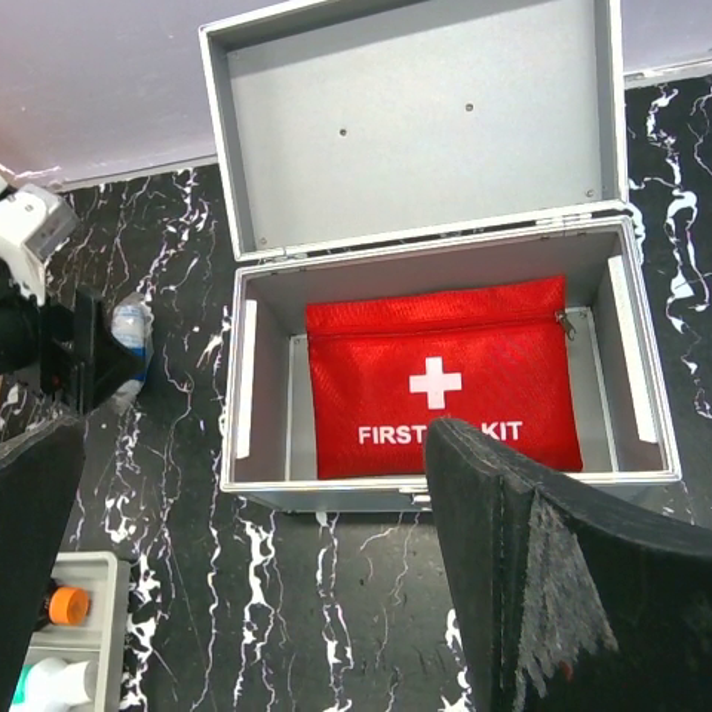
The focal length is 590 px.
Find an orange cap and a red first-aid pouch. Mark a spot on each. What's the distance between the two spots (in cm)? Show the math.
Orange cap: at (70, 601), depth ≈ 46.1 cm
Red first-aid pouch: at (476, 356), depth ≈ 41.0 cm
Difference across the image ≈ 36.2 cm
Depth difference = 46.1 − 41.0 = 5.1 cm
Total distance = √(difference across the image² + depth difference²) = √(36.2² + 5.1²) = 36.6 cm
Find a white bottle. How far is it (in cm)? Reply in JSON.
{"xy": [54, 686], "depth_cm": 43.6}
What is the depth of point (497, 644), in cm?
10.1
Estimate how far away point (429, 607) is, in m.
0.41
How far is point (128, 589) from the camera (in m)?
0.48
